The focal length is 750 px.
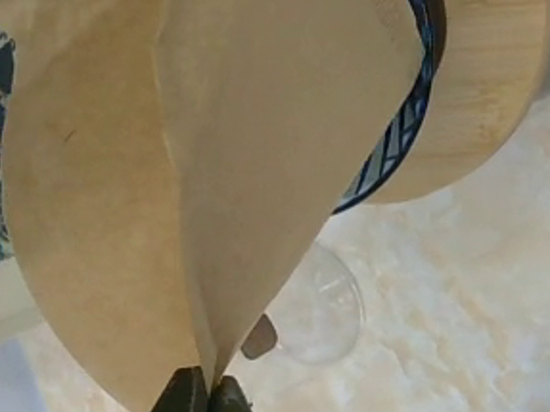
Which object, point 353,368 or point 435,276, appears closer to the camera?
point 435,276

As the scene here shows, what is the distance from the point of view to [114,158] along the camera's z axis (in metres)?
0.148

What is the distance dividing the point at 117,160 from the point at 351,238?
1.047ft

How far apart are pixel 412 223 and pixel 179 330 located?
0.988 ft

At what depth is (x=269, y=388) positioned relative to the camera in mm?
521

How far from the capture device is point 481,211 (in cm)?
40.8

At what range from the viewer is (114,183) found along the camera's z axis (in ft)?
0.488

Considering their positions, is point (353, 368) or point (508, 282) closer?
point (508, 282)

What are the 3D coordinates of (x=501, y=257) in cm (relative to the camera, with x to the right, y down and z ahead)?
(11.8, 2.8, 40.7)

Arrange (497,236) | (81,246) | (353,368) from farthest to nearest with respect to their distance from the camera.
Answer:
(353,368) > (497,236) > (81,246)

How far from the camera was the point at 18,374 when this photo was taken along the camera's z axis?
2.295 feet

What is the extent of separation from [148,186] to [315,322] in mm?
354

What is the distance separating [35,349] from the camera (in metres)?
0.682

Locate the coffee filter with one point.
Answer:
[192, 125]

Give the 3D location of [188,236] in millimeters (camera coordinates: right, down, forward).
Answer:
(-15, 5, 131)

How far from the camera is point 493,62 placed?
24.4 cm

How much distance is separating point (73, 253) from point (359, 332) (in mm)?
334

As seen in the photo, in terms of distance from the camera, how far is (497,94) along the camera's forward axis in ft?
0.807
